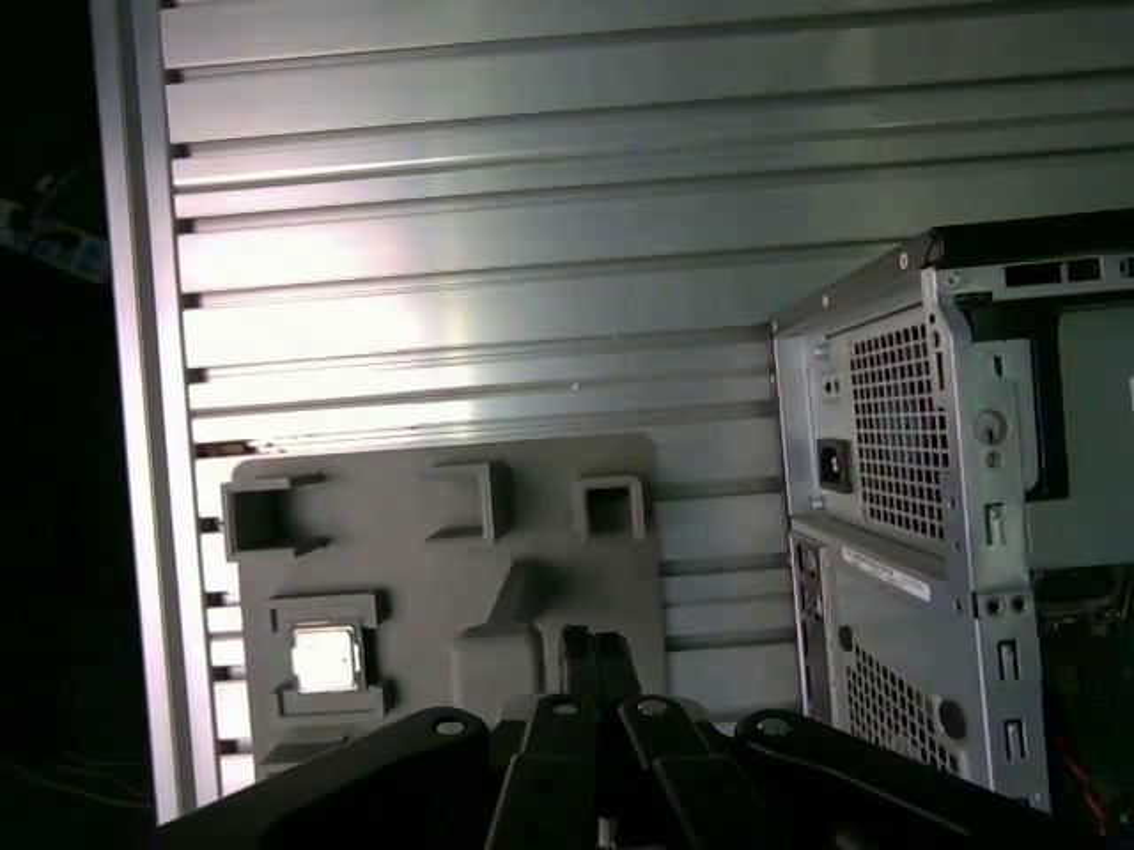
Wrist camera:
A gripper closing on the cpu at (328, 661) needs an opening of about 3.6 centimetres.
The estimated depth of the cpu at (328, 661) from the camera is 35.1 centimetres.
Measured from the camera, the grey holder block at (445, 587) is 36.2 centimetres away.
